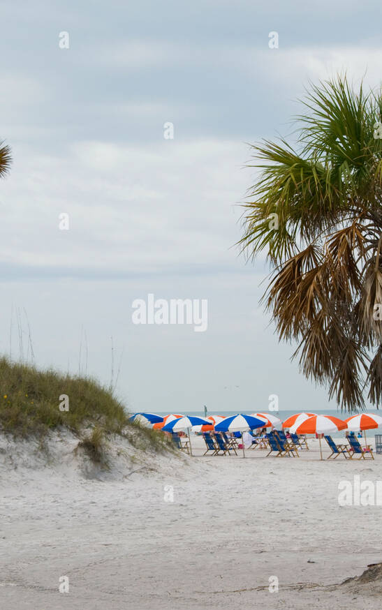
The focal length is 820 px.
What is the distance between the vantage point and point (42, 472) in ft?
68.0

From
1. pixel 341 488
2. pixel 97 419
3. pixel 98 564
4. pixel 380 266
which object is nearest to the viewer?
pixel 380 266

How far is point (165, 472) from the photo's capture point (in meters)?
22.8

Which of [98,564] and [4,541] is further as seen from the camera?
[4,541]

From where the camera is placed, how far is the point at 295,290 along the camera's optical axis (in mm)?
9641

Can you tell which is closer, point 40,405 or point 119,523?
point 119,523

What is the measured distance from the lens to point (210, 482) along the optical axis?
22028mm

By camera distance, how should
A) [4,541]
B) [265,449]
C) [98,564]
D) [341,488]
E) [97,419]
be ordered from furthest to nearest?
[265,449] > [97,419] > [341,488] > [4,541] > [98,564]

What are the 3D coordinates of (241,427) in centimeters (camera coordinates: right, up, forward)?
(211, -514, 3423)

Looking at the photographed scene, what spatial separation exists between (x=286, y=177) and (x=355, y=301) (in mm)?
1581

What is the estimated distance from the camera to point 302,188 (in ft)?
30.4

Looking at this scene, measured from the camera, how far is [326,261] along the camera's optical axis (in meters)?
9.19

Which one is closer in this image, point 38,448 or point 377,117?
point 377,117

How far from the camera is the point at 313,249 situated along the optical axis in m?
9.58

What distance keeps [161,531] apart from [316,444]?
112 ft

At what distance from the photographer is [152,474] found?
873 inches

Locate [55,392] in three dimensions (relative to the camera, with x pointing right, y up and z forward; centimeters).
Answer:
(-402, -260, 2416)

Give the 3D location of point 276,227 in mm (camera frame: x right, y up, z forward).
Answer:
(973, 878, 9459)

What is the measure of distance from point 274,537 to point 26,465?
30.1 ft

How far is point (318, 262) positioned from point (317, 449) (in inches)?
1302

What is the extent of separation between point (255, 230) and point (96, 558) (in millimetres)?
5478

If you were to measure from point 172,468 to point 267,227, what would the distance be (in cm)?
1490

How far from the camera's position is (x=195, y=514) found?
53.9ft
